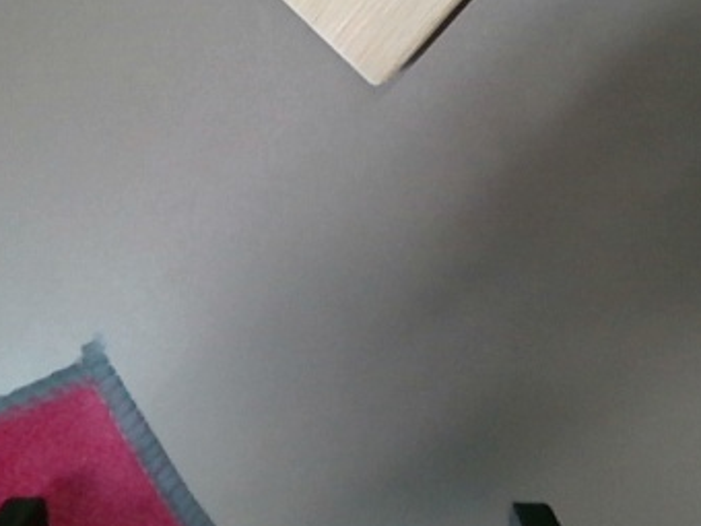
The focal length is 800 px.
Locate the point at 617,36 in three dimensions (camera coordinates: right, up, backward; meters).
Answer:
(0.090, 0.076, -0.266)

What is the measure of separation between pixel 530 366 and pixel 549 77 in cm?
12.9

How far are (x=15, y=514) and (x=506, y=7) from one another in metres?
0.223

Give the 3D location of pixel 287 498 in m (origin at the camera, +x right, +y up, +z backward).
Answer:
(-0.037, -0.137, -0.471)

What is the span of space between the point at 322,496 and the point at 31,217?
226 millimetres

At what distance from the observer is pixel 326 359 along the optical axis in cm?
40.0

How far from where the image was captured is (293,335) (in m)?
0.400

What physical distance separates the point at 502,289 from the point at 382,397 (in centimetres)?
9.4

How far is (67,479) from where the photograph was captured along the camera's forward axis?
0.562 feet

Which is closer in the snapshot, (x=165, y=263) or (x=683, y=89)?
(x=683, y=89)

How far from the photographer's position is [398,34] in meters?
0.287

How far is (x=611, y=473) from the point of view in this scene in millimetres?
361

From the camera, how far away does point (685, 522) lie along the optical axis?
35.8 centimetres

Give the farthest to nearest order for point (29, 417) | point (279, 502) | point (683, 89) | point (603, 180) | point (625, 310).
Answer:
point (279, 502) → point (625, 310) → point (603, 180) → point (683, 89) → point (29, 417)

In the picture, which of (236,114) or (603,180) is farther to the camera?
(236,114)

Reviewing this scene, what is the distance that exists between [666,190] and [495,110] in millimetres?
68

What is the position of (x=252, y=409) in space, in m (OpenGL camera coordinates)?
(-0.054, -0.080, -0.443)

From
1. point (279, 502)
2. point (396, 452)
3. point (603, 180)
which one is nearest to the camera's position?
point (603, 180)

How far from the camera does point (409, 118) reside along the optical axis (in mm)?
313

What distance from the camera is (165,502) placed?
6.94 inches

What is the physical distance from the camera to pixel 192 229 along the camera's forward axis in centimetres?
39.4

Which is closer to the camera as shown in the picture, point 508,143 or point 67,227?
point 508,143
